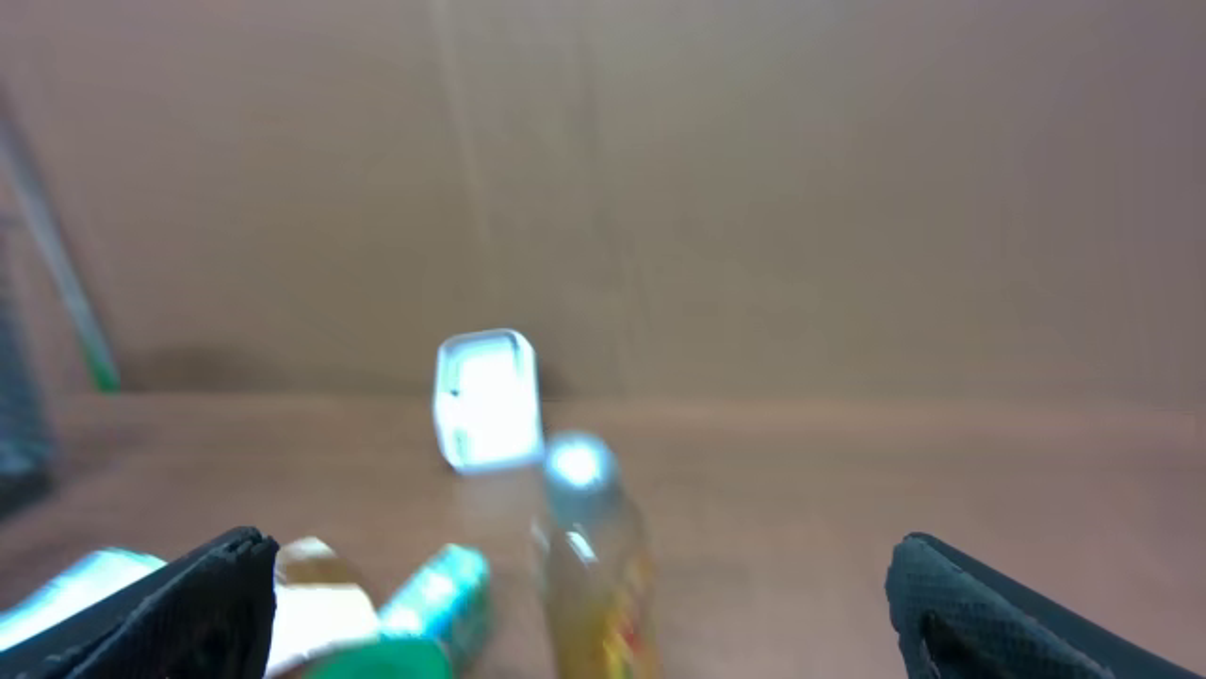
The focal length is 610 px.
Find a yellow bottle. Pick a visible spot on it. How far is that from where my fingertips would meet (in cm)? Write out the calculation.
Where the fingertips would meet: at (596, 560), depth ≈ 9.5 cm
Yellow bottle: at (596, 566), depth ≈ 24.7 cm
Ahead = object depth − fingertip depth = 24.7 − 9.5 = 15.2 cm
Right of the fingertips ≈ 0.0 cm
Down from the fingertips ≈ 5.9 cm
Total distance = √(ahead² + right² + down²) = √(15.2² + 0.0² + 5.9²) = 16.3 cm
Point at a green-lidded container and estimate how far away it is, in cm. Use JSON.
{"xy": [411, 651], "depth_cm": 26.3}
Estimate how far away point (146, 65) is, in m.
0.70
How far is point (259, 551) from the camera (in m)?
0.09
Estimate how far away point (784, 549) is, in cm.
42.2
